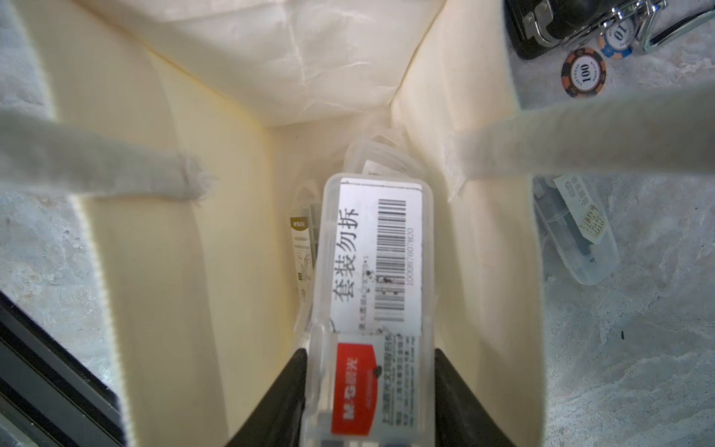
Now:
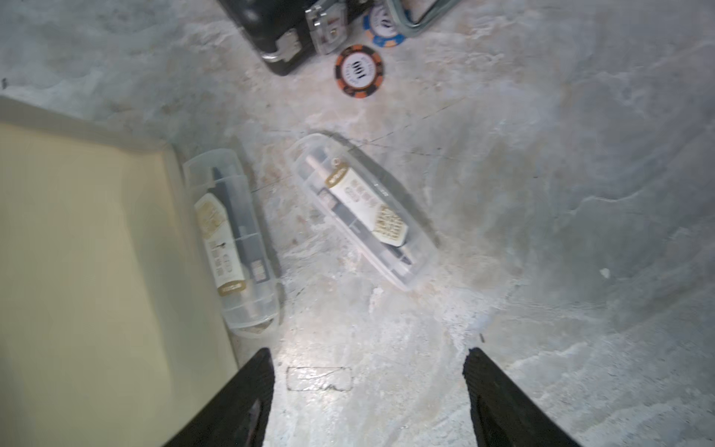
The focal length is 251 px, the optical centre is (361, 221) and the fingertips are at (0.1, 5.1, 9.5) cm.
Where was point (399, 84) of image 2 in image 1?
[613, 96]
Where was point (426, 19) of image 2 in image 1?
[659, 41]
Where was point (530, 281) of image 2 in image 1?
[669, 295]
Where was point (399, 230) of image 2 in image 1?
[599, 230]
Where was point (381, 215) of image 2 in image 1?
[589, 213]
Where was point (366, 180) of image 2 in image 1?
[583, 179]
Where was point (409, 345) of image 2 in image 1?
[564, 331]
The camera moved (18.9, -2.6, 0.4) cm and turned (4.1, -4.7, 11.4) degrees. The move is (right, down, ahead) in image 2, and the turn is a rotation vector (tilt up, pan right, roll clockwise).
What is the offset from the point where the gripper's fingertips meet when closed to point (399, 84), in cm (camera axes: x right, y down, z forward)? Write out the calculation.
Same point in image 1: (613, 96)
Lens distortion: small
Corrected for the turn = (613, 96) rotated by (-4.1, 4.7, -11.4) degrees = (616, 57)
Disparity in x = 616 - 399 = 217 px
Pixels from centre = 616 - 361 = 255 px
Depth = (focal length * move right - pixels from centre * move ahead) / disparity = (251 * 18.9 - 255 * 0.4) / 217 = (4743.9 - 102) / 217 = 4641.9 / 217 = 21.4 cm
Right of the camera: about 3.2 cm
Down from the camera: about -10.9 cm
Offset = (right, down, depth) - fingertips = (3.2, -10.9, 21.4) - (0.1, 5.1, 9.5) = (3.1, -16.0, 11.9) cm
Between the fingers? no
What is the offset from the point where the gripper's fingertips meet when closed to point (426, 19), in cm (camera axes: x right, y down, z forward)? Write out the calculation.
Same point in image 1: (659, 41)
Lens distortion: small
Corrected for the turn = (659, 41) rotated by (-4.1, 4.7, -11.4) degrees = (650, -7)
Disparity in x = 650 - 426 = 224 px
Pixels from centre = 650 - 361 = 289 px
Depth = (focal length * move right - pixels from centre * move ahead) / disparity = (251 * 18.9 - 289 * 0.4) / 224 = (4743.9 - 115.6) / 224 = 4628.3 / 224 = 20.7 cm
Right of the camera: about 5.3 cm
Down from the camera: about -15.6 cm
Offset = (right, down, depth) - fingertips = (5.3, -15.6, 20.7) - (0.1, 5.1, 9.5) = (5.2, -20.7, 11.2) cm
Between the fingers? no
